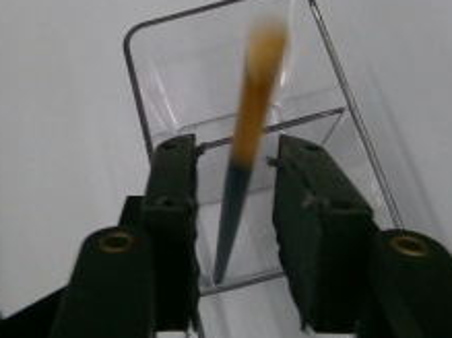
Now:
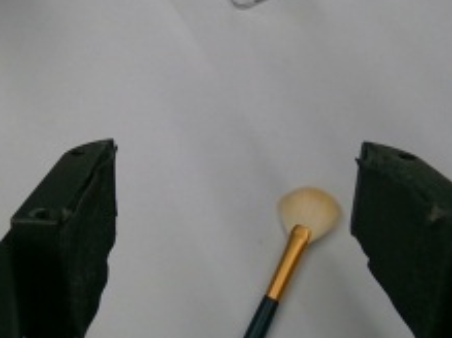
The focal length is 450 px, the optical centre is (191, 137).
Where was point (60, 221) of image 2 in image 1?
on the gripper
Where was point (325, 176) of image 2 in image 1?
out of view
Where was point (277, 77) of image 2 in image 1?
out of view
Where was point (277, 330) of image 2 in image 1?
out of view
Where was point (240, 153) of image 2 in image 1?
out of view
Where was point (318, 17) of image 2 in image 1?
out of view
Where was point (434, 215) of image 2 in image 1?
on the gripper
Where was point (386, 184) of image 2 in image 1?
on the gripper
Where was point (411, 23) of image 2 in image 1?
out of view
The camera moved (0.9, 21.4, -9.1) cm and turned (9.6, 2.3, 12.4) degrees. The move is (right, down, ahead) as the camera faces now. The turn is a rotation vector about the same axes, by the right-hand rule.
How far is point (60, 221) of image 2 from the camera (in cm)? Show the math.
In image 1: it moves with the camera, so can't triangulate
Depth by eye: about 6.9 cm
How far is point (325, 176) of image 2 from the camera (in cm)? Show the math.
In image 1: out of view, so can't triangulate
Depth by eye: about 21.9 cm
